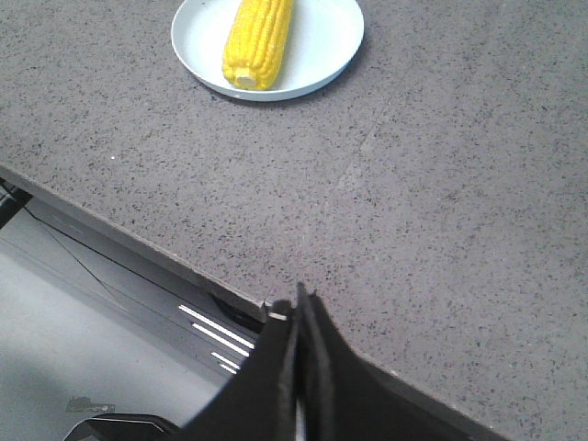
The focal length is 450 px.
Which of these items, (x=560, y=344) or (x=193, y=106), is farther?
(x=193, y=106)

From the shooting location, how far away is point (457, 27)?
0.458 m

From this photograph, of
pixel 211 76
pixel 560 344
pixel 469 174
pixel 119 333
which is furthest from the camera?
pixel 119 333

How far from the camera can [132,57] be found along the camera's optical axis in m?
0.444

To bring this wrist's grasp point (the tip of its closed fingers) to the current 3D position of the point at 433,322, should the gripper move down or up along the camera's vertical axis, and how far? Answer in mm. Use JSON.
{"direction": "down", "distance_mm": 43}

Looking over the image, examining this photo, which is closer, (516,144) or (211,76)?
(516,144)

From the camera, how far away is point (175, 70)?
434 millimetres

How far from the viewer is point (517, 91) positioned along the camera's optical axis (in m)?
0.410

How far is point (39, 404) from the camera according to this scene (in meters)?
1.026

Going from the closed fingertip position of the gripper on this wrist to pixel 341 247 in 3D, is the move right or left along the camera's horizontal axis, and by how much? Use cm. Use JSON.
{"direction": "right", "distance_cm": 3.4}

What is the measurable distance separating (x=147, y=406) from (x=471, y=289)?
0.918 meters

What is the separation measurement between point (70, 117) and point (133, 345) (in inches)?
31.86

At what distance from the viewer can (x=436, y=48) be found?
44.2 centimetres

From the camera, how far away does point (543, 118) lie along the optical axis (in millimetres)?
393

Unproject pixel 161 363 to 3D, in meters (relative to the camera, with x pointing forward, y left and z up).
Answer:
(1.059, 0.302, -0.357)

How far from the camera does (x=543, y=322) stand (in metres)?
0.302

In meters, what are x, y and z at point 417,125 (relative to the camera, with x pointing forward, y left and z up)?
(0.392, -0.109, 0.073)

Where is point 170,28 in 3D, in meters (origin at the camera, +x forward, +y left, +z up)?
(0.466, 0.123, 0.185)

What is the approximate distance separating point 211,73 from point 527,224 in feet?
0.975

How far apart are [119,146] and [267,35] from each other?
0.158m

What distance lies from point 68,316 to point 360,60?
1011 millimetres

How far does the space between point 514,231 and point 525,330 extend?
74 mm

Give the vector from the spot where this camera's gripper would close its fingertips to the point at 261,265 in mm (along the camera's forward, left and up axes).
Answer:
(210, 25, -8)

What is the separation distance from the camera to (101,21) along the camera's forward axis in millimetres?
473

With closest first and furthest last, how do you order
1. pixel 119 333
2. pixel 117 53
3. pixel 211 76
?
pixel 211 76, pixel 117 53, pixel 119 333

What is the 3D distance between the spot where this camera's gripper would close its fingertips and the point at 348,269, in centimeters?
21.0

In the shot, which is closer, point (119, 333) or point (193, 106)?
point (193, 106)
